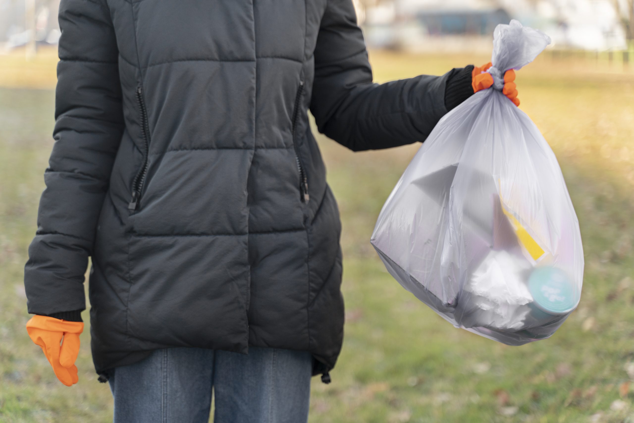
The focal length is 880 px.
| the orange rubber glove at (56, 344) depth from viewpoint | 1.67 m. |
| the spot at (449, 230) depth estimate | 1.62 m. |
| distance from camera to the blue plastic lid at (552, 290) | 1.54 m. |
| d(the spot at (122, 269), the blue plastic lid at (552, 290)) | 0.79 m. |
